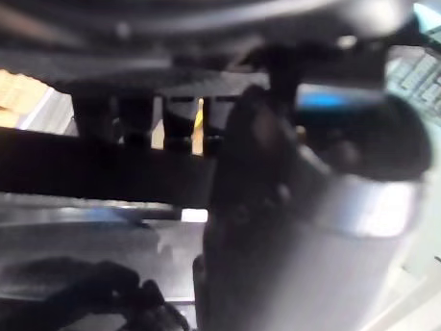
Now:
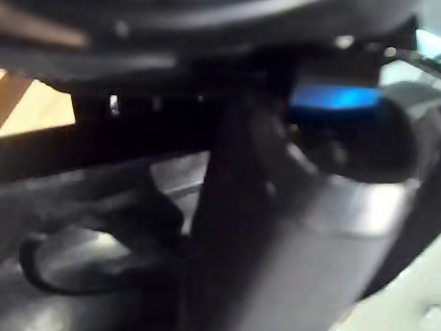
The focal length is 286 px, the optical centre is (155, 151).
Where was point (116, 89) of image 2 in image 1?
on the gripper
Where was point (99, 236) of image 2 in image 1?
hidden
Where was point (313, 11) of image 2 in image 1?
on the gripper
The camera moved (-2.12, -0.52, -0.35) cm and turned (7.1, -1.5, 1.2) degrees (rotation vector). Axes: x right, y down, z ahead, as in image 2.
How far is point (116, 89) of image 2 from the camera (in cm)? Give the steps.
Same point in image 1: it moves with the camera, so can't triangulate
Estimated depth: about 6.7 cm
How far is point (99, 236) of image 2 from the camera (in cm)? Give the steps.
Same point in image 1: hidden, so can't triangulate
Estimated depth: about 13.6 cm
